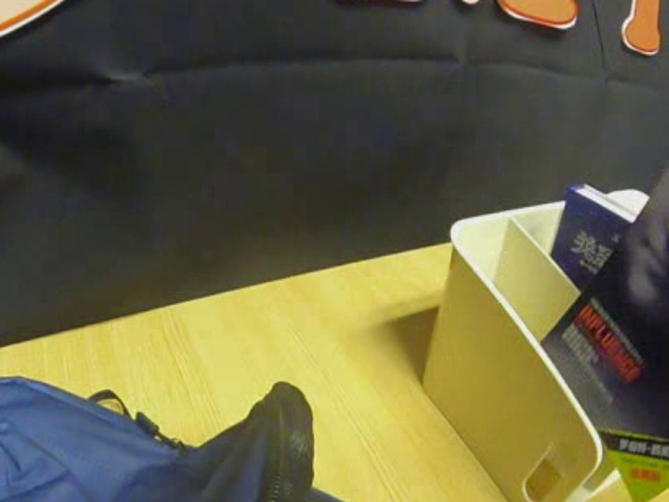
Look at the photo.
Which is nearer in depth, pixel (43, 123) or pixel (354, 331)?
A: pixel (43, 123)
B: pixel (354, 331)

A

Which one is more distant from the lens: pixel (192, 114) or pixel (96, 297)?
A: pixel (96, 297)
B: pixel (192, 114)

A

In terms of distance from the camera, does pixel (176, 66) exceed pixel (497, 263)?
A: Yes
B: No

B

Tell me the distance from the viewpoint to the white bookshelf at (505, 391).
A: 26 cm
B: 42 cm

B

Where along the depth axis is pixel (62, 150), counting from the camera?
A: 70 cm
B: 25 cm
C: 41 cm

C

